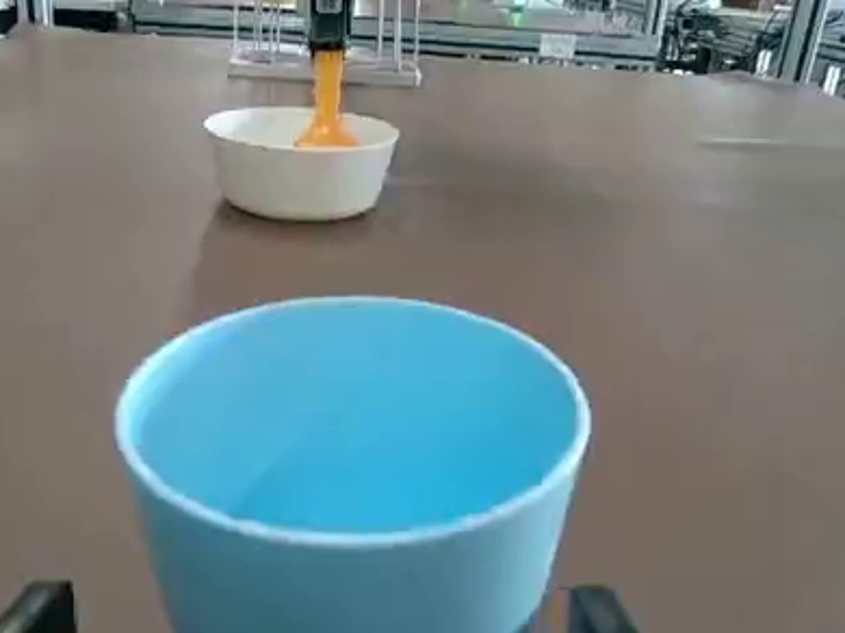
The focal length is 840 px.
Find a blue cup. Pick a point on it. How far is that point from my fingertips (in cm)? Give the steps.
Where the fingertips would meet: at (327, 597), depth: about 15.6 cm
Blue cup: at (356, 464), depth: about 17.3 cm
Forward = object depth - fingertip depth = 17.3 - 15.6 = 1.7 cm
Right of the fingertips: about 0.5 cm
Down from the fingertips: about -2.2 cm
Distance = sqrt(forward^2 + right^2 + down^2) = sqrt(1.7^2 + 0.5^2 + (-2.2)^2) = 2.8 cm
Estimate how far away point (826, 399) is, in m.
0.334
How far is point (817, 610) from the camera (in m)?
0.223
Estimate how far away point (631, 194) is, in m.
0.613
